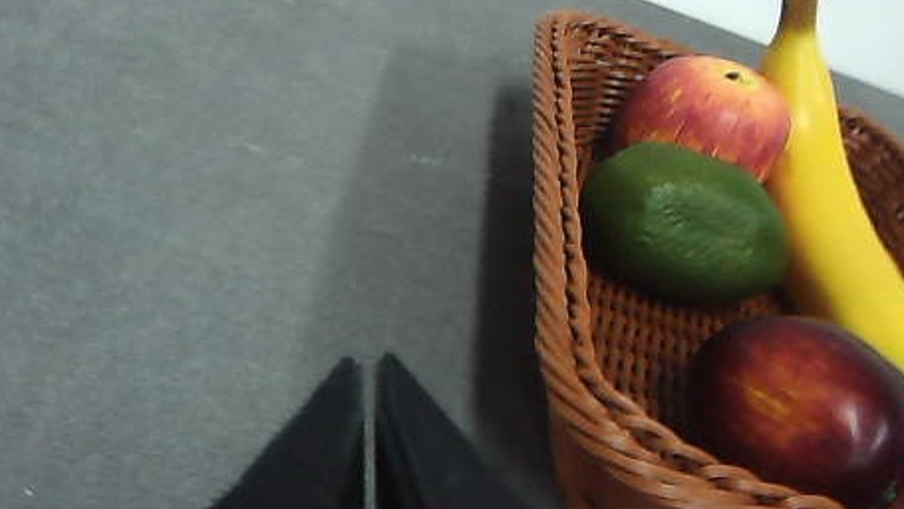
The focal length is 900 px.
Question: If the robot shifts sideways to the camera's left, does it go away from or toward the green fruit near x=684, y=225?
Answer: Away from

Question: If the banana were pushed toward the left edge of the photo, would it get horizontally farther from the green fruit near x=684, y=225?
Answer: No

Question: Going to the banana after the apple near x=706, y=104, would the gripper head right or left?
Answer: Right

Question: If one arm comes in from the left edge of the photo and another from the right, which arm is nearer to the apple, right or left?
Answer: Right

